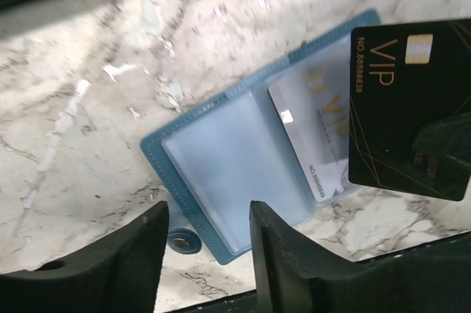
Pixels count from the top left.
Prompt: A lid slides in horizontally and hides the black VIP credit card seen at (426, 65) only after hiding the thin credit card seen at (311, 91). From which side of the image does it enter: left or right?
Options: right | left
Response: left

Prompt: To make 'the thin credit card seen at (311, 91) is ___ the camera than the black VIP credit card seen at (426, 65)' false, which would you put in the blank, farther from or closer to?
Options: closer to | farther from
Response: closer to

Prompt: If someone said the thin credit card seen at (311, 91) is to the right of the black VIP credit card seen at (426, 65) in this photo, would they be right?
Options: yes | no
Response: no

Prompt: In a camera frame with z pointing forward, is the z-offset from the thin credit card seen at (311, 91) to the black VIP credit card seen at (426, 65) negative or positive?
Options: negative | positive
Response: negative

